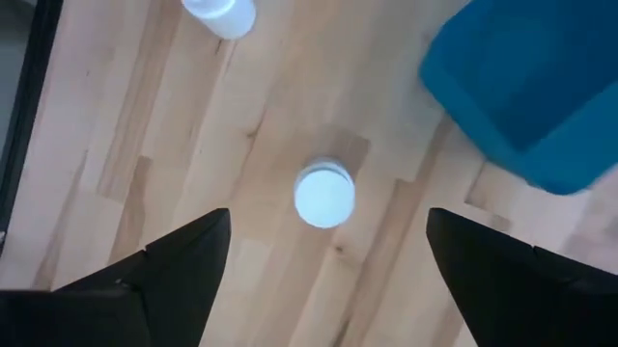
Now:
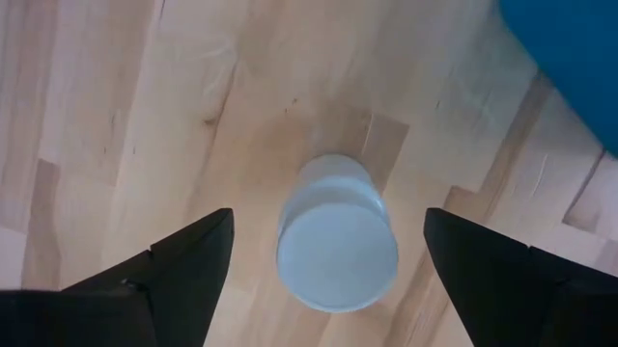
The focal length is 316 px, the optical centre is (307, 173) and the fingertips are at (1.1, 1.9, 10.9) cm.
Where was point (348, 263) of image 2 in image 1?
[331, 202]
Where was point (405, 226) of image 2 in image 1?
[369, 203]
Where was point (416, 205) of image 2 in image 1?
[376, 191]
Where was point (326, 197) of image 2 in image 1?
[321, 170]
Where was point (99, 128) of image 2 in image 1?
[181, 137]
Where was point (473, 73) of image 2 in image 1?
[407, 112]
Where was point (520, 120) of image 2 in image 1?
[436, 140]
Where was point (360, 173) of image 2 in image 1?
[341, 167]
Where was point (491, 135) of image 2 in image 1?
[419, 148]
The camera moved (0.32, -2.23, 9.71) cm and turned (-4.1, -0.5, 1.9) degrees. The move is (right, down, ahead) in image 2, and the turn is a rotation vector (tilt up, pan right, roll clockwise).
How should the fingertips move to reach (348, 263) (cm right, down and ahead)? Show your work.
Match in image 1: (331, 202)
Lens distortion: small
With the camera's turn undone = (331, 202) rotated by (4.1, 0.5, -1.9) degrees = (334, 178)
Shift in y = 178 - 263 = -85 px
Pixels from centre = 178 - 173 = 5 px
Depth = (focal length * move down - pixels from centre * move ahead) / shift = (316 * (-2.23) - 5 * 9.71) / (-85) = (-704.68 - 48.55) / (-85) = -753.23 / (-85) = 8.9 cm
Right of the camera = (x - centre x) * depth / focal length = (348 - 307) * 8.9 / 316 = 1.2 cm
Down from the camera = (y - centre y) * depth / focal length = (263 - 173) * 8.9 / 316 = 2.5 cm
Offset = (right, down, depth) - fingertips = (1.2, 2.5, 8.9) - (1.1, 1.9, 10.9) = (0.1, 0.6, -2.0) cm
Between the fingers? yes
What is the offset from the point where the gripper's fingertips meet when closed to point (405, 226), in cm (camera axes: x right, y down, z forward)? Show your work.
Match in image 1: (369, 203)
Lens distortion: small
With the camera's turn undone = (369, 203) rotated by (4.1, 0.5, -1.9) degrees = (372, 178)
Shift in y = 178 - 226 = -48 px
Pixels from centre = 178 - 173 = 5 px
Depth = (focal length * move down - pixels from centre * move ahead) / shift = (316 * (-2.23) - 5 * 9.71) / (-48) = (-704.68 - 48.55) / (-48) = -753.23 / (-48) = 15.7 cm
Right of the camera = (x - centre x) * depth / focal length = (405 - 307) * 15.7 / 316 = 4.9 cm
Down from the camera = (y - centre y) * depth / focal length = (226 - 173) * 15.7 / 316 = 2.6 cm
Offset = (right, down, depth) - fingertips = (4.9, 2.6, 15.7) - (1.1, 1.9, 10.9) = (3.8, 0.7, 4.8) cm
Between the fingers? no
